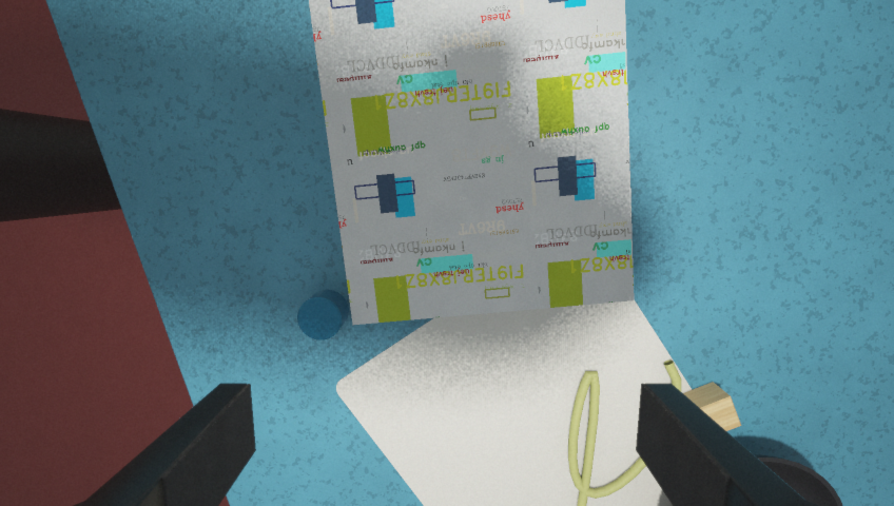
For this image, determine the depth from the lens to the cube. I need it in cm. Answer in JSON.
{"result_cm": 29.9}
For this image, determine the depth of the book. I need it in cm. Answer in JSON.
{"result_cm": 26.5}
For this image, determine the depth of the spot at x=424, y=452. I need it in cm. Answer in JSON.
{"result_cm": 33.4}
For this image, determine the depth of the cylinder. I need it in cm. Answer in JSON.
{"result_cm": 29.5}
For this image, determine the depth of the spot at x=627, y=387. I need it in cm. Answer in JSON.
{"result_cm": 32.2}
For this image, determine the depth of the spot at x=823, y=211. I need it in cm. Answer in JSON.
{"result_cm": 29.9}
